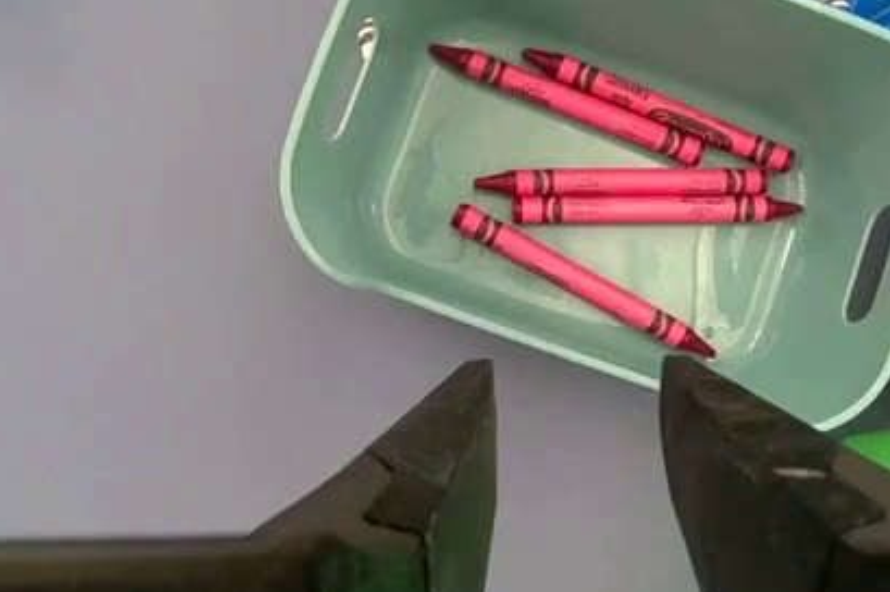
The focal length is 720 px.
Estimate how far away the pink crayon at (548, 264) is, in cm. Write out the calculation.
Real size ≈ 9.1 cm
Endpoints: (454, 213), (715, 354)
Size in the image = √((715 − 454)² + (354 − 213)²) = 297 px
Distance from the camera = focal length × real size ÷ size in the image = 720 × 9.1 ÷ 297 = 22.1 cm
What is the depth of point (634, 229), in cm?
22.6
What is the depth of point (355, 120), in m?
0.197
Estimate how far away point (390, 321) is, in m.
0.226
